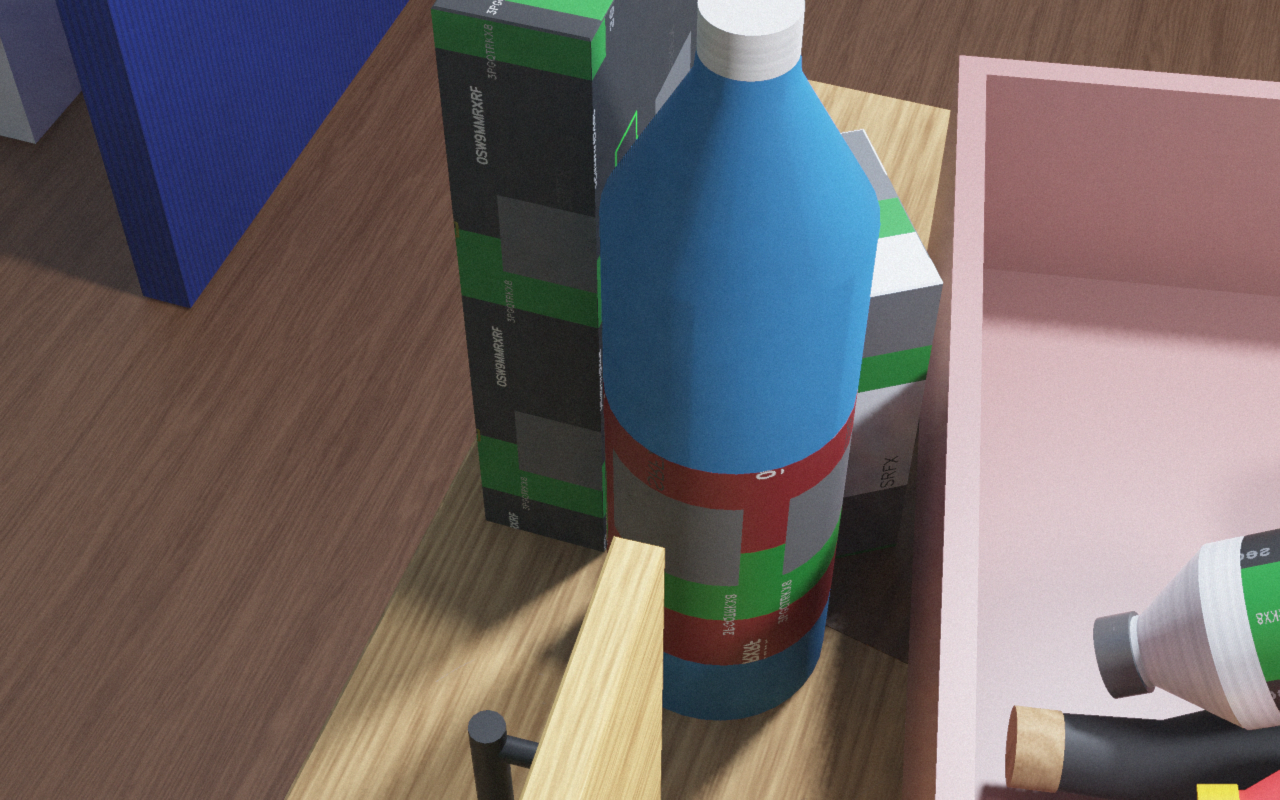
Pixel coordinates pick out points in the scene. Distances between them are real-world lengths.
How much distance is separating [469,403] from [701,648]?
1.132 m

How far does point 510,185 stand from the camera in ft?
2.025

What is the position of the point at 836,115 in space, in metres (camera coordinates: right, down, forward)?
(0.104, -0.151, 0.951)

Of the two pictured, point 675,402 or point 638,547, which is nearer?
point 638,547

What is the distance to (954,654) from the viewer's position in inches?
23.08

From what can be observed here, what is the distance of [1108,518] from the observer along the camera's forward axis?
77.0cm

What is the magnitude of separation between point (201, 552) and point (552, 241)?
1.114 meters

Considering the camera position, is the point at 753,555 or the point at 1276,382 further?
the point at 1276,382

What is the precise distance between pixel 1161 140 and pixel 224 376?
1204 mm

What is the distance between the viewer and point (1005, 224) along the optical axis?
0.847 meters

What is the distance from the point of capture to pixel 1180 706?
2.324 ft

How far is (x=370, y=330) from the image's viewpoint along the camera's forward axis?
1.848m

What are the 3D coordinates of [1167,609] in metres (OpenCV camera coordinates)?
(0.184, 0.073, 0.626)

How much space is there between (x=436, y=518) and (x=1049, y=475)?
26.8 centimetres

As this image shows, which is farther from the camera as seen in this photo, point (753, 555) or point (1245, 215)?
point (1245, 215)

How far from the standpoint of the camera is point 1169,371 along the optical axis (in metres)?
0.826

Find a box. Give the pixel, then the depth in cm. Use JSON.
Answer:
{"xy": [538, 227], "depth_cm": 62.8}

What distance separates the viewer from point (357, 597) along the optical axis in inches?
64.09
